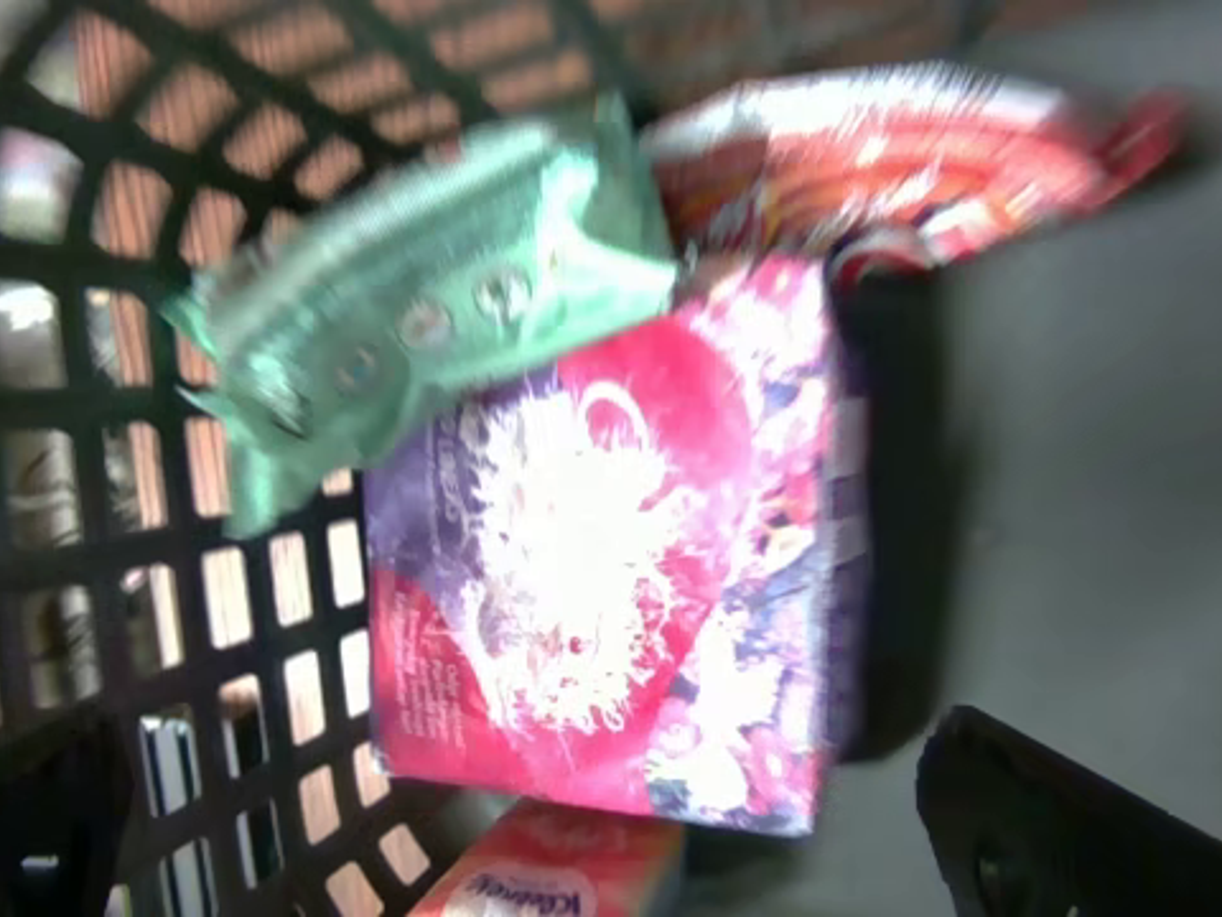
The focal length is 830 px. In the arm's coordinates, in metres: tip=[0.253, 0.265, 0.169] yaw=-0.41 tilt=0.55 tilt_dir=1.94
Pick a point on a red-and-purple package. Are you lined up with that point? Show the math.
Red-and-purple package: pixel (604, 513)
Spot straight below the gripper: (689, 582)
Gap right in the image ~ -0.019 m
Gap up in the image ~ 0.014 m
Image right, in the arm's axes = (cos(yaw), sin(yaw)) = (cos(-0.41), sin(-0.41)) = (0.917, -0.399)
Image up, in the arm's axes = (-sin(yaw), cos(yaw)) = (0.399, 0.917)
Move = gap right * image right + gap up * image up = -0.019 * (0.917, -0.399) + 0.014 * (0.399, 0.917) = (-0.012, 0.020) m
Target = tip + move = (0.253, 0.265) + (-0.012, 0.020) = (0.241, 0.285) m
Distance to move = sqrt((-0.012)**2 + 0.020**2) = 0.023 m
Lined up (within 0.02 m)? 0.023 >= 0.02, so no
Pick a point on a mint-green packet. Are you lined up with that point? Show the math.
Mint-green packet: pixel (492, 258)
Spot straight below the gripper: (689, 582)
Gap right in the image ~ -0.041 m
Gap up in the image ~ 0.070 m
Image right, in the arm's axes = (cos(yaw), sin(yaw)) = (cos(-0.41), sin(-0.41)) = (0.917, -0.399)
Image up, in the arm's axes = (-sin(yaw), cos(yaw)) = (0.399, 0.917)
Move = gap right * image right + gap up * image up = -0.041 * (0.917, -0.399) + 0.070 * (0.399, 0.917) = (-0.010, 0.081) m
Target = tip + move = (0.253, 0.265) + (-0.010, 0.081) = (0.243, 0.346) m
Distance to move = sqrt((-0.010)**2 + 0.081**2) = 0.082 m
Lined up (within 0.02 m)? 0.082 >= 0.02, so no
